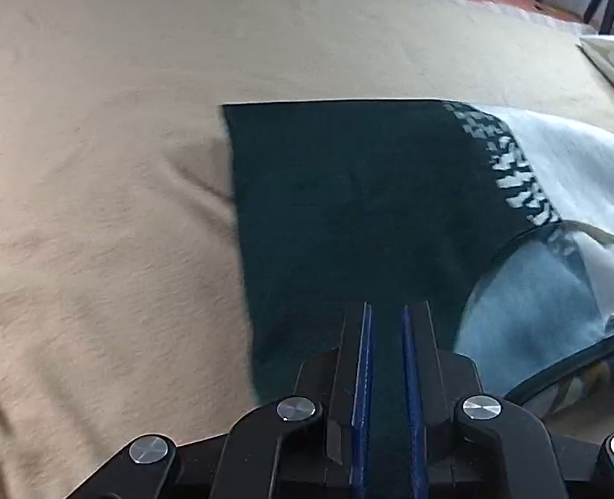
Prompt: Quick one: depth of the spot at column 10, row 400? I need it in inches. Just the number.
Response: 6.0

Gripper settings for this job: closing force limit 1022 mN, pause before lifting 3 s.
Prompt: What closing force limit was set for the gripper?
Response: 1022 mN

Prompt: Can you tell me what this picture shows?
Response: A black two-fingered gripper is held over a dark green and white piece of fabric, which looks like a garment, lying on a beige cloth surface.

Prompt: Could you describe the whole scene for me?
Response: A soft, slightly wrinkled beige cloth covers the surface. On it lies a piece of fabric with a large dark green section, a jagged green and white pattern, a white section and a light blue area beside a dark curved edge. The two jaws of a black gripper reach in from the bottom.

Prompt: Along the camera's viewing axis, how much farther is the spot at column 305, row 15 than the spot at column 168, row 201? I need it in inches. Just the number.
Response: 4.8

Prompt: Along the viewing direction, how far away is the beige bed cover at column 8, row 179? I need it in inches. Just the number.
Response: 8.1

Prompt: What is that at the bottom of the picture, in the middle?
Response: It's a black gripper with two jaws that have blue inner faces.

